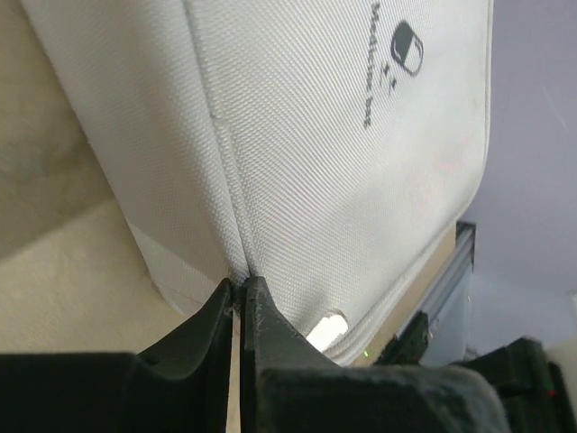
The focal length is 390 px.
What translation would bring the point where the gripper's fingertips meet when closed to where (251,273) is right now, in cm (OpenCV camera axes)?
(0.3, -0.5, -0.4)

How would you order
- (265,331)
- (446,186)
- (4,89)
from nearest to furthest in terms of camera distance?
(265,331) → (4,89) → (446,186)

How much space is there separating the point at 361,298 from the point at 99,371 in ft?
0.59

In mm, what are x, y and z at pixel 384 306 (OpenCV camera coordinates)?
(55, 52, 226)

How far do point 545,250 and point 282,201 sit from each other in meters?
0.59

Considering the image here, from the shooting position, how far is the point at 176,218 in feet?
0.48

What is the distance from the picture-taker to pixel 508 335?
0.71 meters

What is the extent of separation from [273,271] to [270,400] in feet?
0.39

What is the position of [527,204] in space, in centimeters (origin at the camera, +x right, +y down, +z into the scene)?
(34.3, -1.7, 57.6)

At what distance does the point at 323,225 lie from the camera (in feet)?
0.55

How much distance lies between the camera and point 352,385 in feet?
0.11

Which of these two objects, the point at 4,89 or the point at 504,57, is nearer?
the point at 4,89

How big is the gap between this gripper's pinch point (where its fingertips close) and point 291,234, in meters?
0.03

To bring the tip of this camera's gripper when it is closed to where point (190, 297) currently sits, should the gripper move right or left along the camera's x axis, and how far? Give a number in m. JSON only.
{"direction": "left", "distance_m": 0.029}

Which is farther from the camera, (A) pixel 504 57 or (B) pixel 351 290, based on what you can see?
(A) pixel 504 57

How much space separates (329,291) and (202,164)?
0.09m

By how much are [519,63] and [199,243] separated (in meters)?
0.51

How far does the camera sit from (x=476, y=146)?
0.966 feet

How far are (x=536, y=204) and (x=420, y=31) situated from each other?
47.8 centimetres

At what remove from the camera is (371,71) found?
0.560ft

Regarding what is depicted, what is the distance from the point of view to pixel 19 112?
145 millimetres

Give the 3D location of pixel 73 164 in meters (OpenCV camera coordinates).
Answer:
(-0.095, -0.023, 0.164)

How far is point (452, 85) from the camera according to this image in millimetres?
239

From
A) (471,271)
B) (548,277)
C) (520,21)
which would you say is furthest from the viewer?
(471,271)

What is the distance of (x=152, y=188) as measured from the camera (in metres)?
0.15

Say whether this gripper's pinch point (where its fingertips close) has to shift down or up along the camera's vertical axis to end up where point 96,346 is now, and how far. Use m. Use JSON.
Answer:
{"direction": "down", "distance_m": 0.040}

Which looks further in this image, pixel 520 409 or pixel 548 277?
pixel 548 277
